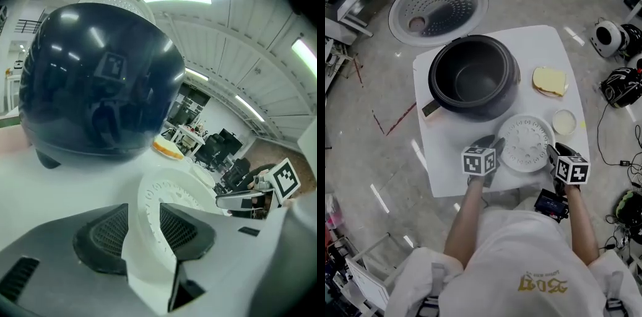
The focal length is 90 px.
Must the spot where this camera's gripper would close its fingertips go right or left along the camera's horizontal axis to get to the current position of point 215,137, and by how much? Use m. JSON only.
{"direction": "right", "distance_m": 1.552}

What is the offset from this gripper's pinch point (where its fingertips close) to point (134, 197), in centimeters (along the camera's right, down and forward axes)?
(-3.3, 1.7, 4.9)

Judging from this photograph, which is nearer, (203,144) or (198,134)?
(203,144)

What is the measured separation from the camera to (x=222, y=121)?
4.08m

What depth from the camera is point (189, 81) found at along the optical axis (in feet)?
11.79

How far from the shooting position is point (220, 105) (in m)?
3.87

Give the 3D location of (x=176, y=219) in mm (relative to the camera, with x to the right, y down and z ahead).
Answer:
(19, 59, 82)

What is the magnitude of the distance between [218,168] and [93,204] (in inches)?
189.26

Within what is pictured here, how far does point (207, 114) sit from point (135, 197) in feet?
17.37

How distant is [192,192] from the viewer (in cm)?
23.4

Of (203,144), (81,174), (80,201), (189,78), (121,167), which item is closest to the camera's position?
(80,201)

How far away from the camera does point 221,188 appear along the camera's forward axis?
252.5 cm

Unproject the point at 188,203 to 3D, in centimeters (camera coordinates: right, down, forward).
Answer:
(7.2, 10.2, 20.5)

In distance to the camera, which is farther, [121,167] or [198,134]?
[198,134]

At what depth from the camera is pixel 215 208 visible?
0.689 ft

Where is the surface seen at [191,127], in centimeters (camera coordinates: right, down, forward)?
(92.6, -87.2, 254.8)

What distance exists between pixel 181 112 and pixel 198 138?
339.3cm

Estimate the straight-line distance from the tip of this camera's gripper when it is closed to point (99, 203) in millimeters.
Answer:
79

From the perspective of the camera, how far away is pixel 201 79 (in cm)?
312.3

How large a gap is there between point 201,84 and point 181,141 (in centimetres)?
292.2

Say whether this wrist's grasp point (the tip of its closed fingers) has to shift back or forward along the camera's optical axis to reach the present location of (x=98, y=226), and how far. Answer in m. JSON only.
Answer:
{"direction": "back", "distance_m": 0.059}

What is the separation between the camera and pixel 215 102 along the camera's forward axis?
3.92 metres

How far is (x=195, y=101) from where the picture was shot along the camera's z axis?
166.65 inches

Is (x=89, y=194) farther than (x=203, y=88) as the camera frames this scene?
No

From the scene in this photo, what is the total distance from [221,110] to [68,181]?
5540 millimetres

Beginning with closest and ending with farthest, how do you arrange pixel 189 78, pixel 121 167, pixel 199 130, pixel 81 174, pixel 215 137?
1. pixel 81 174
2. pixel 121 167
3. pixel 215 137
4. pixel 199 130
5. pixel 189 78

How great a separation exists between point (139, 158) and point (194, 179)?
0.16m
